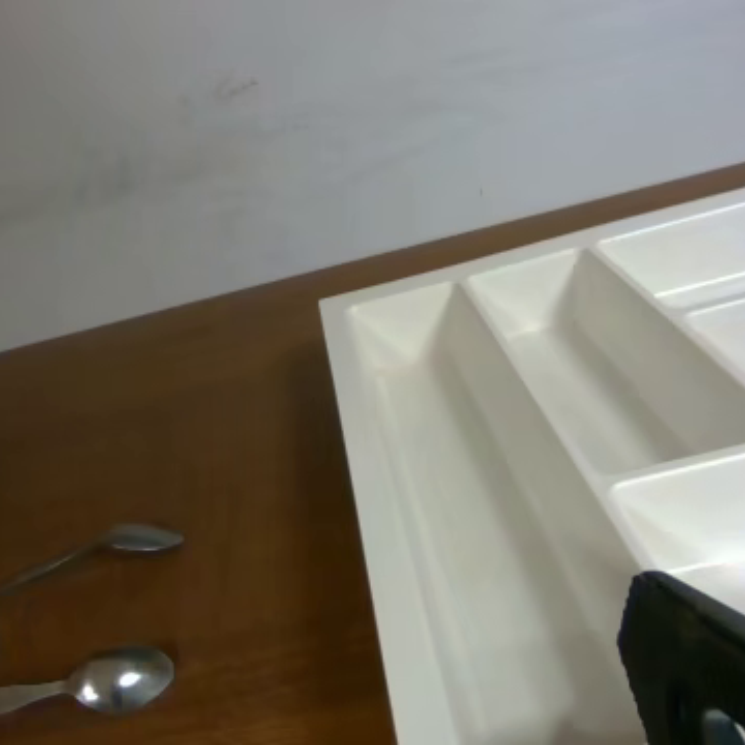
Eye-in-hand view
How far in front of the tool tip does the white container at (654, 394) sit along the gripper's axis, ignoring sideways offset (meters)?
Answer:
0.244 meters forward.
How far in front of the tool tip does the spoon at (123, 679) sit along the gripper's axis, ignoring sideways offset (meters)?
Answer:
0.125 meters forward.
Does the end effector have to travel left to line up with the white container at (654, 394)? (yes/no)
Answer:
No
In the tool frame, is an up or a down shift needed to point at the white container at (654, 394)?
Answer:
It's down.
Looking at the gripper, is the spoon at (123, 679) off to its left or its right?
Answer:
Left, no doubt.
